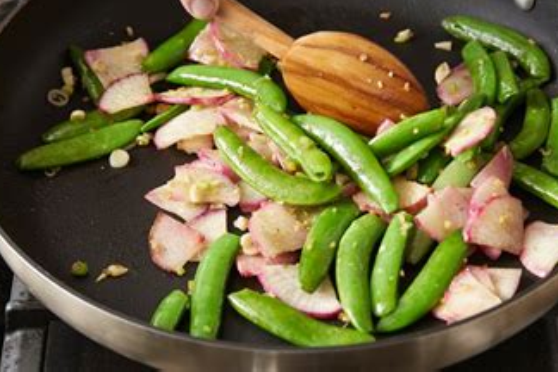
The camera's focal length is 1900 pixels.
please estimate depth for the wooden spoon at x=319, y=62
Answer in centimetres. ~90.6 cm
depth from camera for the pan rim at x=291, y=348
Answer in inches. ~29.5 in
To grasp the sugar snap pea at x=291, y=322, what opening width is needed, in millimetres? ~14 mm
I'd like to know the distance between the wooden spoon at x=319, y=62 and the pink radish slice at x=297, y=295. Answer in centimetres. ~13.3 cm
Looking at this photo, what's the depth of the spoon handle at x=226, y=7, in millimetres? ~897 mm
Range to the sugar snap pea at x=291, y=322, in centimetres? ~80.4 cm
